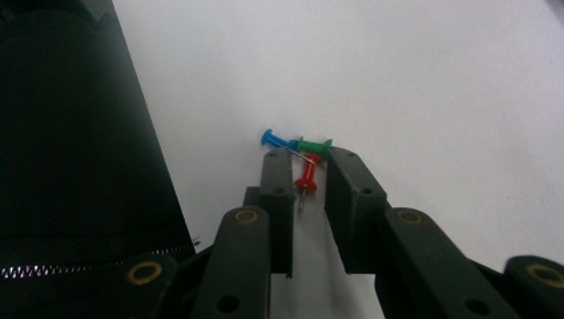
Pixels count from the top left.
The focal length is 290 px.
Measured point to point, pixel 68,56 and the green pushpin near 313,145 are 6 in apart.
Taking depth into account, pixel 503,31 and the red pushpin near 306,178 are 4 in apart.
Straight-line distance, the blue pushpin near 273,140 to pixel 164,114: 2 in.
The distance between the lens and the blue pushpin near 273,140 is 5 in.
